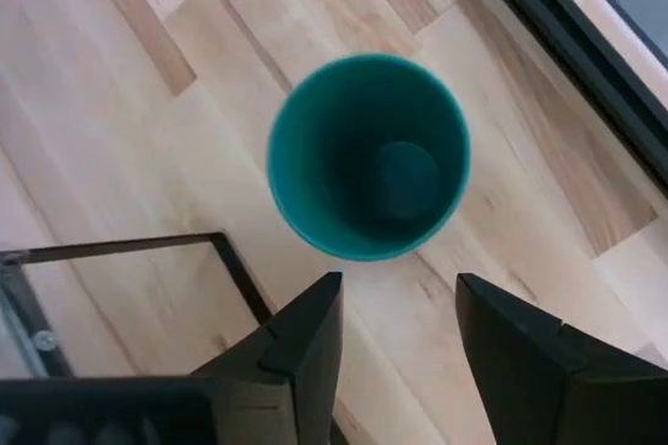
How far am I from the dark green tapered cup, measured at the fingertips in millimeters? 154 millimetres
